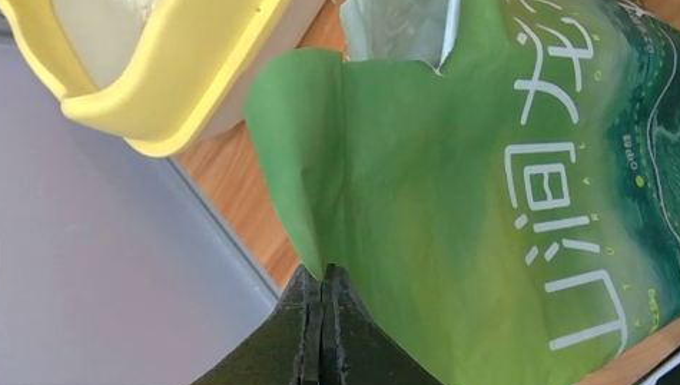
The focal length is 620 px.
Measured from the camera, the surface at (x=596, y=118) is 9.2 inches away.
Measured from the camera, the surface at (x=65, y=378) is 17.8 inches away.
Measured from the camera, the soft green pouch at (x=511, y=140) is 7.9 inches away.
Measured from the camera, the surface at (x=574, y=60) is 8.7 inches away.
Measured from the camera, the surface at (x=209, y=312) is 22.9 inches away.
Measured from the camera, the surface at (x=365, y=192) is 6.1 inches away.
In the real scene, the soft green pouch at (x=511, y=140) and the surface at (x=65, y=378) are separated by 15.5 inches, point to point.
